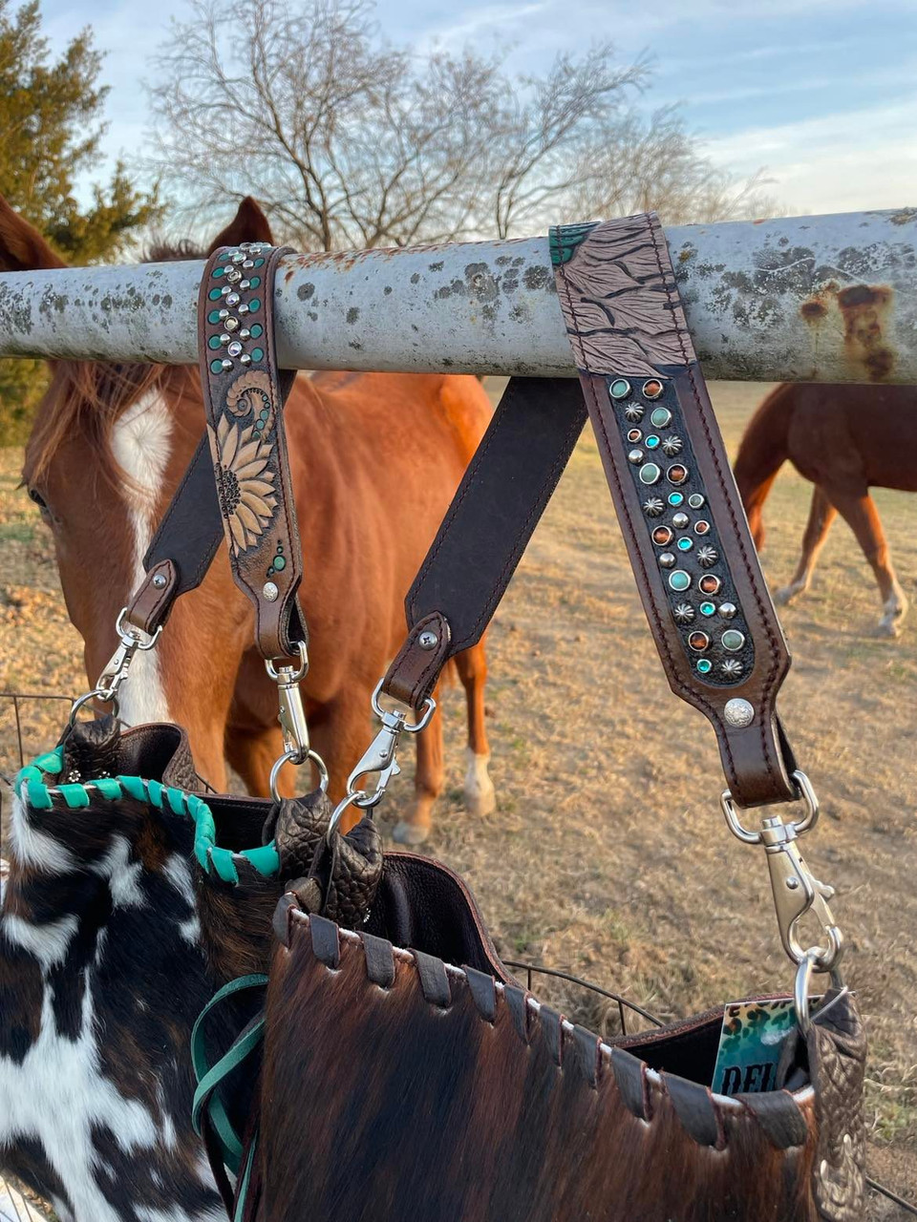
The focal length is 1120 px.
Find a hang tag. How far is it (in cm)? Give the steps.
Position in the image: (752, 1045)
Opposite edges: (729, 1094), (777, 999)
Size in pixels = sqrt((777 - 729)^2 + (1094 - 999)^2) = 106 px
Real size ≈ 4.6 cm
Distance from the camera = focal length * real size / size in pixels = 1120 * 4.6 / 106 = 48.6 cm
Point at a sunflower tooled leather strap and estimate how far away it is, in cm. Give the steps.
Position in the image: (249, 440)
Opposite edges: (231, 249), (275, 657)
Size in pixels = sqrt((275 - 231)^2 + (657 - 249)^2) = 410 px
Real size ≈ 22.4 cm
Distance from the camera = focal length * real size / size in pixels = 1120 * 22.4 / 410 = 61.2 cm
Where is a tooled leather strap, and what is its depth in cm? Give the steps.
Position in the image: (647, 505)
Opposite edges: (554, 231), (740, 803)
Size in pixels = sqrt((740 - 554)^2 + (803 - 231)^2) = 601 px
Real size ≈ 27.4 cm
Distance from the camera = focal length * real size / size in pixels = 1120 * 27.4 / 601 = 51.1 cm
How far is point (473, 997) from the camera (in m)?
0.47
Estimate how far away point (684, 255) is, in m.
0.50
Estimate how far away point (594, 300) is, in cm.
50.5
